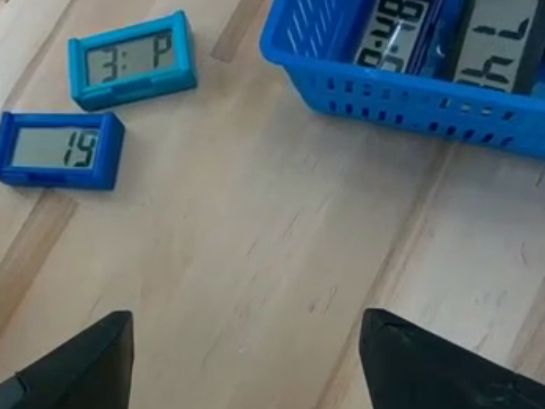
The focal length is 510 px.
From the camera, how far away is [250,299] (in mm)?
222

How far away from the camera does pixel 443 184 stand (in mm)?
230

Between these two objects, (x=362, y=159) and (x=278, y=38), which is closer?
(x=278, y=38)

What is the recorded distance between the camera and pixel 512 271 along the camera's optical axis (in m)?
0.22

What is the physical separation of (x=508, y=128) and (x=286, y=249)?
9.6 cm

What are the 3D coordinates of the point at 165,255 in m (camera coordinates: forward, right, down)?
(0.232, -0.050, 0.024)

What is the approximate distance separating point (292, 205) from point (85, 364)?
0.17 metres

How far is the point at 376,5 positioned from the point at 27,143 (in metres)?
0.18

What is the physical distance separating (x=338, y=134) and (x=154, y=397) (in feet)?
0.47

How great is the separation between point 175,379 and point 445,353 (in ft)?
0.51

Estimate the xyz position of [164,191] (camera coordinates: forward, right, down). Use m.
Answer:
(0.242, -0.053, -0.006)

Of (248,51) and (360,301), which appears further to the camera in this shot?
(248,51)

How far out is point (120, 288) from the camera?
0.23 metres

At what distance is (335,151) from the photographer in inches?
9.42

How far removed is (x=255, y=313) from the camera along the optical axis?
0.722ft

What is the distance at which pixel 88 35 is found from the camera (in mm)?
274

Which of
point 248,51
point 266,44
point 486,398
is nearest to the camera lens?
point 486,398

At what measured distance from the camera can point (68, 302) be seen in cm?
22.9

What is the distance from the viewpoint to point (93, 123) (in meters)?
0.24

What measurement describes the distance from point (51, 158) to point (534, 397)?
22.6cm

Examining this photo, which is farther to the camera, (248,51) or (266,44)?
(248,51)

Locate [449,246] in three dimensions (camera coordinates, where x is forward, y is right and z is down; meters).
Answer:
(0.222, 0.073, 0.018)

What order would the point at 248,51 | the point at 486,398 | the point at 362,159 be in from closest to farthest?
the point at 486,398 < the point at 362,159 < the point at 248,51
